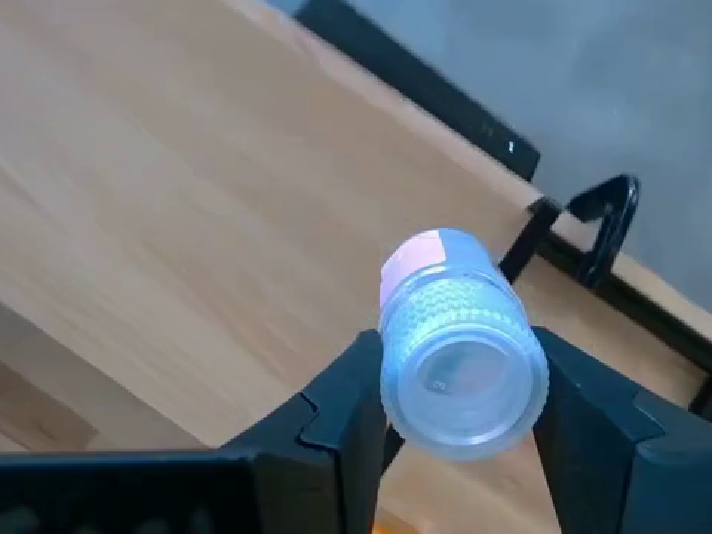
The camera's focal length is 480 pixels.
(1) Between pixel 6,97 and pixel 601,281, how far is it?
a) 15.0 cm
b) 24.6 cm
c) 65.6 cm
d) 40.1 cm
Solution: d)
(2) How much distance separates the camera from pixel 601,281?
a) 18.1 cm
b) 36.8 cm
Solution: b)
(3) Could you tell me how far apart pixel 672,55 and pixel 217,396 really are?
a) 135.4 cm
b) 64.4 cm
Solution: a)
